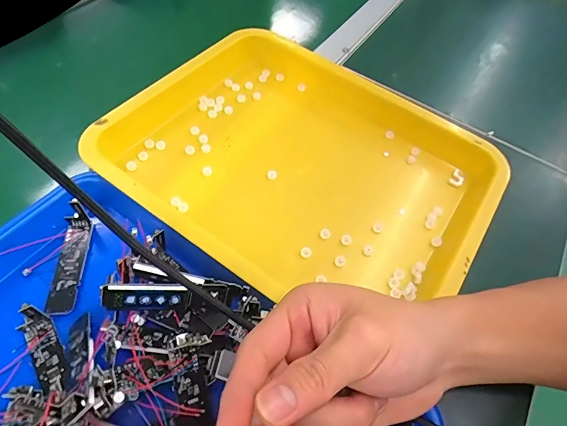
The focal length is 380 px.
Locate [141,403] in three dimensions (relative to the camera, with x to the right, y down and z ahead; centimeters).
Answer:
(-8.3, 11.1, 22.0)

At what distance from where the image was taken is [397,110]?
396mm

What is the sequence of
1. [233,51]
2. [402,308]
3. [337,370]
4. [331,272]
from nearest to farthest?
[337,370] → [402,308] → [331,272] → [233,51]

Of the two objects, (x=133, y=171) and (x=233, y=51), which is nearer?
(x=133, y=171)

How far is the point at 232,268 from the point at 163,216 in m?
0.070

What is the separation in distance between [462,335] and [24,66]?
0.692 m

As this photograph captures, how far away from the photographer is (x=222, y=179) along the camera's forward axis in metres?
0.352

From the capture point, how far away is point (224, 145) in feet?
1.224

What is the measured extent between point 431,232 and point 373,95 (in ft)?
0.524

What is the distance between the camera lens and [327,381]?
16.0cm

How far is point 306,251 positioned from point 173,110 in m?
0.200

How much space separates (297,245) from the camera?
32.0 centimetres

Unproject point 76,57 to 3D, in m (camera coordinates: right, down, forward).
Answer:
(-0.334, -0.251, 0.608)

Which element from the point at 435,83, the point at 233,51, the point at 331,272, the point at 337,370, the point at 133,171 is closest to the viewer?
the point at 337,370

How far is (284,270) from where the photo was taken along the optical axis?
30.9 centimetres

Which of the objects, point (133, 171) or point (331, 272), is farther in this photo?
point (133, 171)

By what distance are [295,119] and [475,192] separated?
200mm

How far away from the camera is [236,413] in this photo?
0.150m

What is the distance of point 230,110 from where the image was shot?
39.8cm

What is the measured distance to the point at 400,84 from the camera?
4.091 ft

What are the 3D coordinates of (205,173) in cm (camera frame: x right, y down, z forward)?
(-7.2, -3.6, 35.0)

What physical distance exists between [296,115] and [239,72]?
81 millimetres

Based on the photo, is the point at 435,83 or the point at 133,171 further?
the point at 435,83
